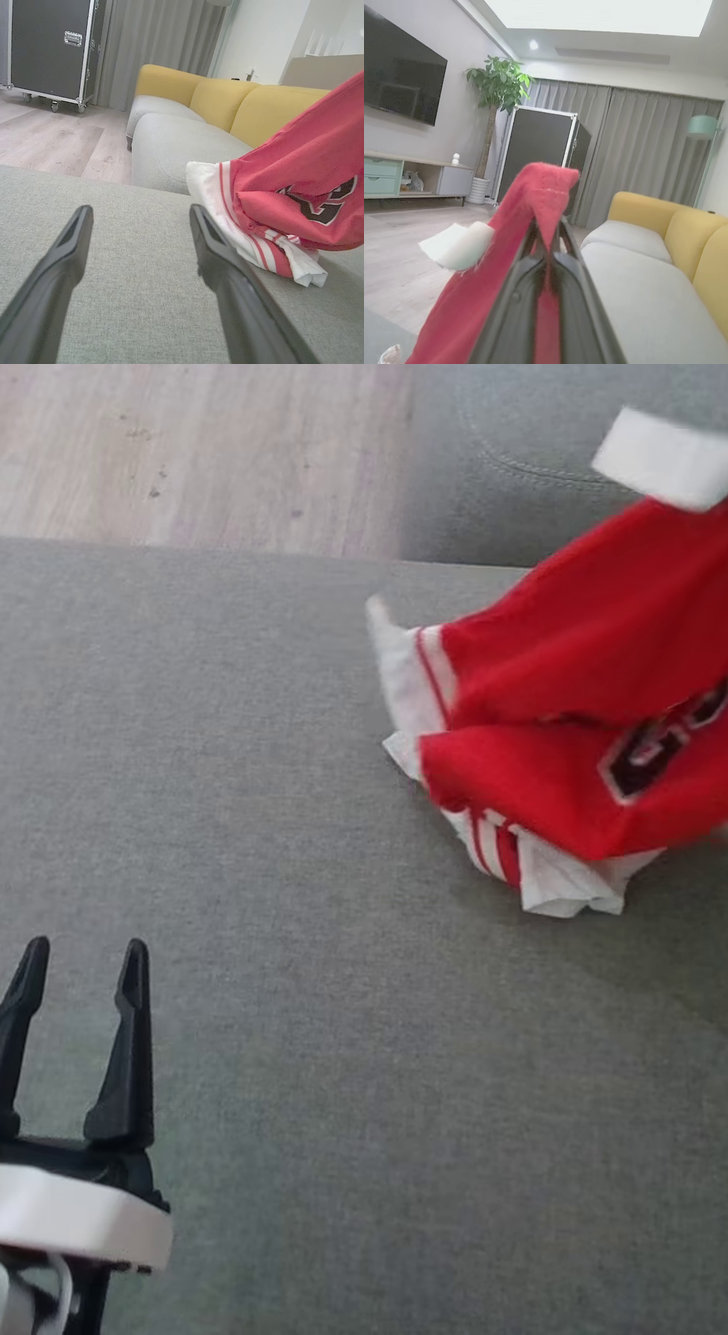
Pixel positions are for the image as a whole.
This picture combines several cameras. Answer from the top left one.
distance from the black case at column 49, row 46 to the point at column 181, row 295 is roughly 2.6 m
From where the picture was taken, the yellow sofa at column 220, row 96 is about 2.0 m away.
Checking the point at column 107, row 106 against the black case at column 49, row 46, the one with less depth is the black case at column 49, row 46.
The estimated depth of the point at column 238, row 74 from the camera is 2.5 m.
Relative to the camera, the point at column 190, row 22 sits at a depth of 3.2 m.
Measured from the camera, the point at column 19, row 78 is 2.1 m away.
